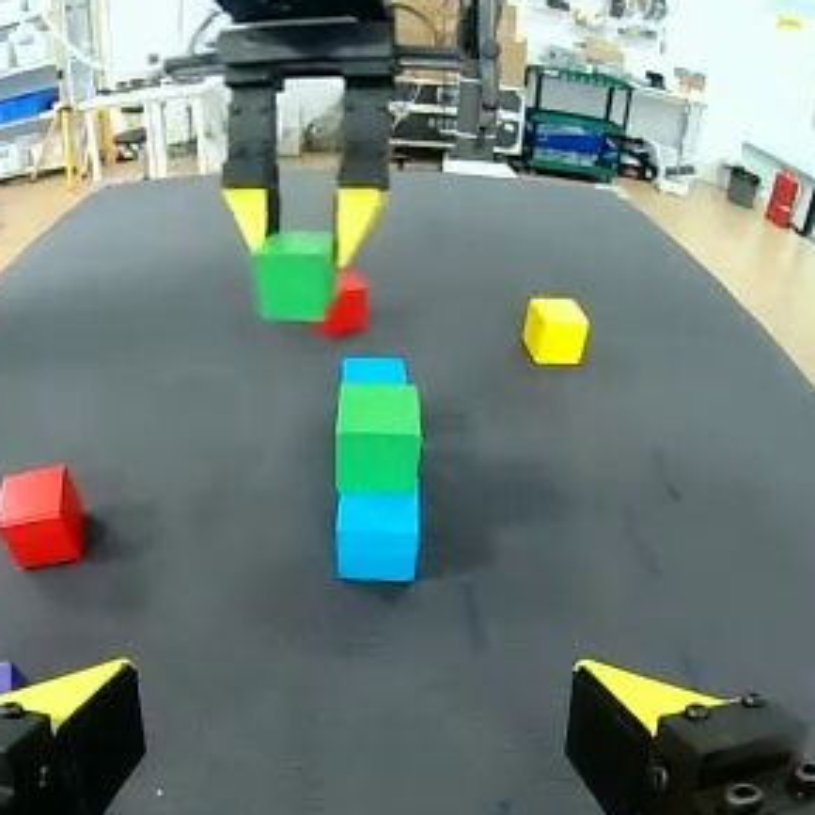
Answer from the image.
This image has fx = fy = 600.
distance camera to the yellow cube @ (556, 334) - 34.3 centimetres
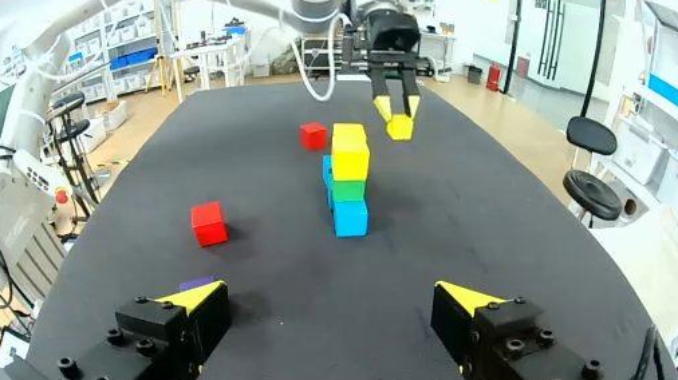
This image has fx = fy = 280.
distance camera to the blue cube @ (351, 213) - 27.0 centimetres
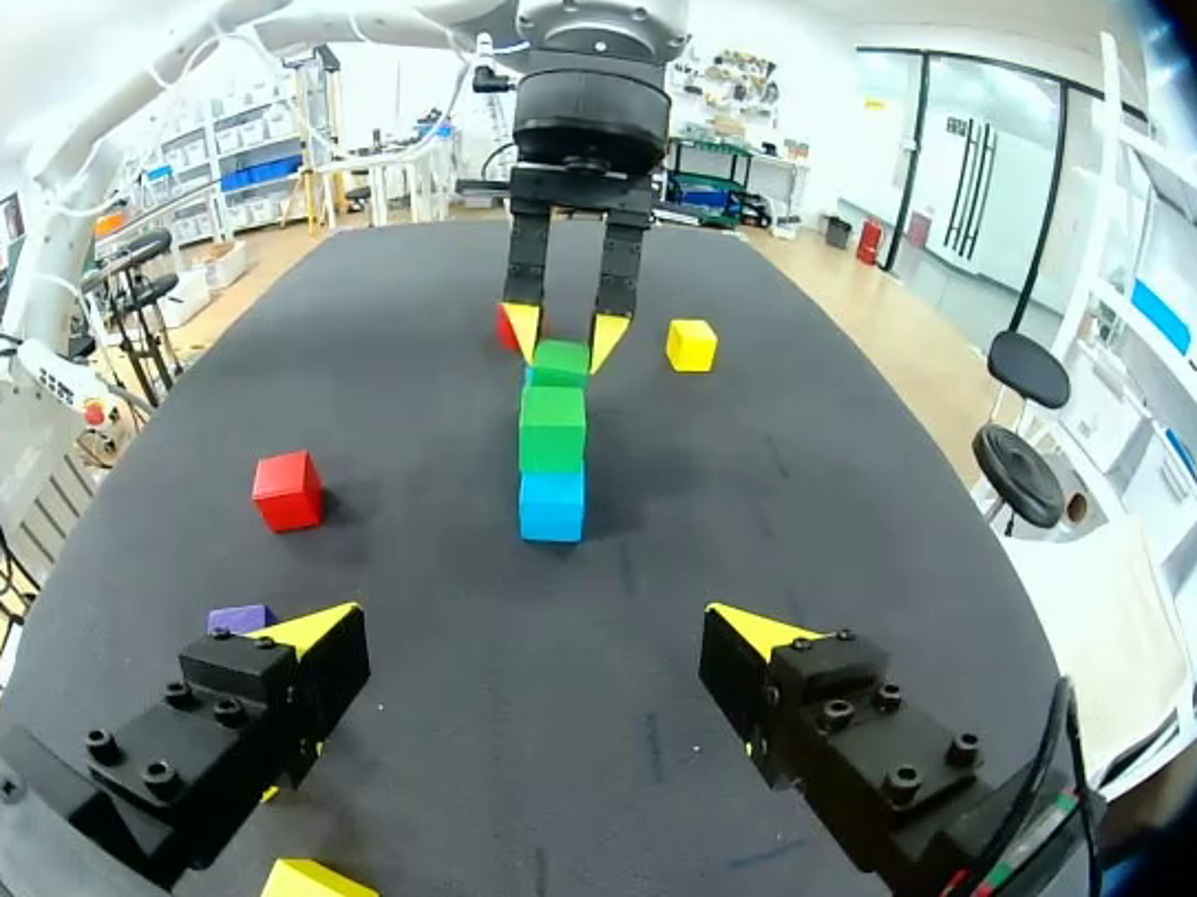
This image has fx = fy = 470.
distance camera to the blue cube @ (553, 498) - 21.6 centimetres
